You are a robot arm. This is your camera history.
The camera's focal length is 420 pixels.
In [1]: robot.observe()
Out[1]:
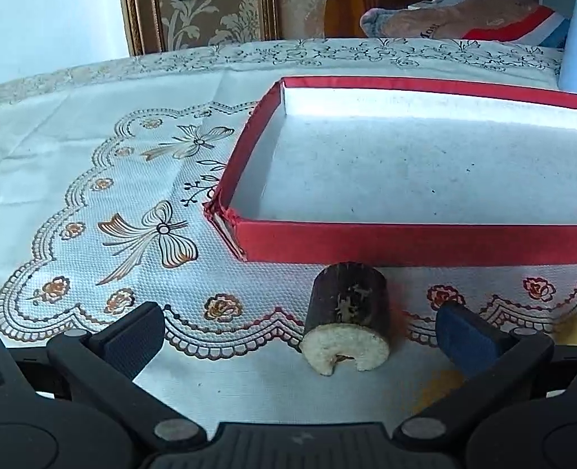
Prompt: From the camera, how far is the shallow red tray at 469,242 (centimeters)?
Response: 19.1 cm

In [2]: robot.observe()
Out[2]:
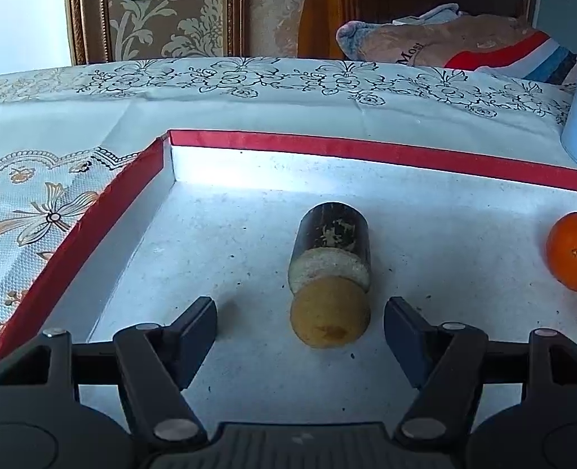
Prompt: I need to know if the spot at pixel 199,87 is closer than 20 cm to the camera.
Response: No

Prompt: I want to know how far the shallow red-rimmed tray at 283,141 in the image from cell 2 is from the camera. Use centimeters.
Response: 23.9 cm

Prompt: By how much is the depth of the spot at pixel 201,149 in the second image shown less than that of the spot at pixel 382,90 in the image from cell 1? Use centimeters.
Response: 9.4 cm

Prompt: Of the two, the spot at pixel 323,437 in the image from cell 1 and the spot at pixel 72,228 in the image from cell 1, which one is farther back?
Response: The spot at pixel 72,228 in the image from cell 1

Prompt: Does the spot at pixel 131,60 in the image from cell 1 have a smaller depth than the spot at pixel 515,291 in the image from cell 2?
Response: No

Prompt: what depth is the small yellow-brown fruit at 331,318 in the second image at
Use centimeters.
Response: 15.4 cm

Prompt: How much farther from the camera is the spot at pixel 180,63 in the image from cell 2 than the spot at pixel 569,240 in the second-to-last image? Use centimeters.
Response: 28.2 cm

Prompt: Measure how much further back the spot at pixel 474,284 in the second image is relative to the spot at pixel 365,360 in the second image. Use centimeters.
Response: 3.2 cm

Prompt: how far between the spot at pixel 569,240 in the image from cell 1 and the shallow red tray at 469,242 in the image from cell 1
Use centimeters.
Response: 5.8 cm

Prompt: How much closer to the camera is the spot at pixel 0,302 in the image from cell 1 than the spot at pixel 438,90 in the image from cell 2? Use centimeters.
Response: 23.5 cm

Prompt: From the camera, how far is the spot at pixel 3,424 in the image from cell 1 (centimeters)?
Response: 5.4 cm

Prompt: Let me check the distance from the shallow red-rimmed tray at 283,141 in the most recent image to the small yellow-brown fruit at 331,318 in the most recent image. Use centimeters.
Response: 12.1 cm

